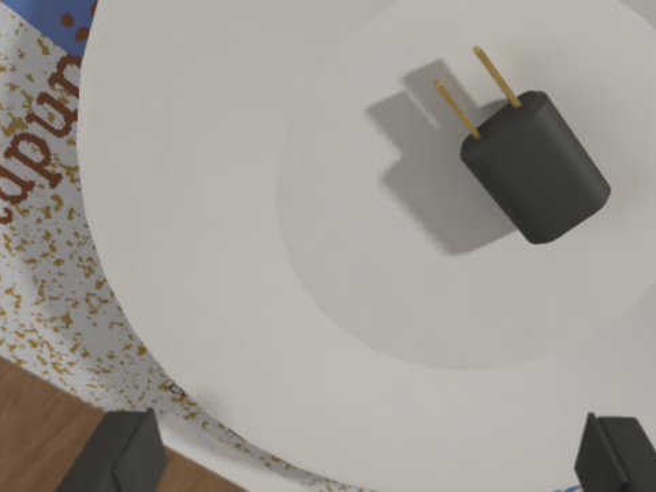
Check whether the distance from the camera to point (342, 432) is below 0.1 metres.
A: No
B: Yes
Answer: A
Distance from point (135, 340) to the plug @ (532, 163)?
A: 0.151 metres
B: 0.079 metres
Answer: A
Tell me the distance from the viewpoint to the plug @ (532, 163).
A: 0.127 metres
B: 0.048 metres
C: 0.078 metres
D: 0.029 metres
Answer: A
Is point (515, 3) or is the plate @ (398, 268) the farther one from the camera?
A: point (515, 3)
B: the plate @ (398, 268)
Answer: B
Pick the nearer of point (417, 380) and point (213, 73).
A: point (213, 73)
B: point (417, 380)
Answer: A
Depth of point (118, 234) from the viewer?
A: 0.057 metres
B: 0.036 metres
C: 0.091 metres
D: 0.146 metres
Answer: D
Compared with point (302, 149), is point (135, 340) farther from the camera?
A: Yes
B: No
Answer: A
